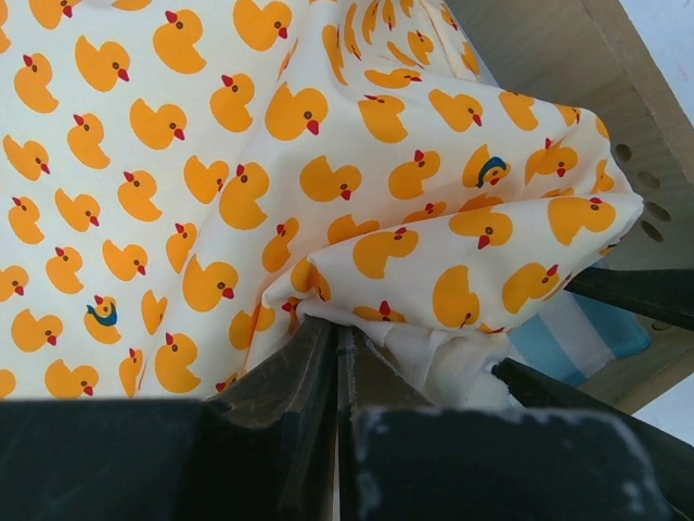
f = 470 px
- Please report the distance between the lens and the spot at pixel x=138, y=218. Use inches. Number only.
= 6.8
- Looking at this photo, would you say the spot at pixel x=380, y=97 is nearer to the camera than the spot at pixel x=25, y=343? Yes or no?
= Yes
- I need to know which is nearer the camera, the spot at pixel x=68, y=232 or the spot at pixel x=260, y=243.
= spot at pixel x=260, y=243
- camera to the spot at pixel x=358, y=169 distance pls
Use inches. Number only.
= 4.9
